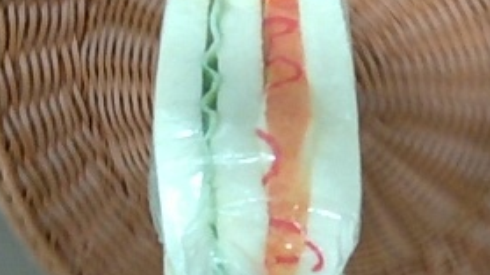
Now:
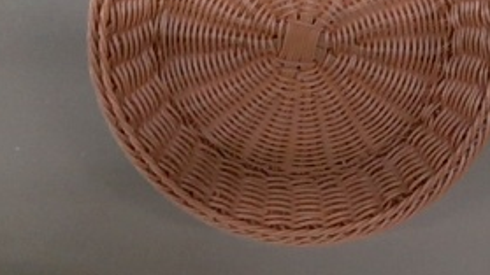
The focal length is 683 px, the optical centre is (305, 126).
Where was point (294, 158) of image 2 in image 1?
hidden
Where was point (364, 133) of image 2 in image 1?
hidden
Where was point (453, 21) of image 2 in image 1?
out of view
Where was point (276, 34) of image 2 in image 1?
hidden
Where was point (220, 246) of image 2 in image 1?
out of view
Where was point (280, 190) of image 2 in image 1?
out of view
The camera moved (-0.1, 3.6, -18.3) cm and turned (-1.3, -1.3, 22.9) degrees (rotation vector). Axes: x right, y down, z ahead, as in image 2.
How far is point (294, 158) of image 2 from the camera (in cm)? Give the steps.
Same point in image 1: hidden, so can't triangulate
Depth by eye ≈ 53.4 cm
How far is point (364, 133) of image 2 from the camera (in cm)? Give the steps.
Same point in image 1: hidden, so can't triangulate
Depth by eye ≈ 52.7 cm
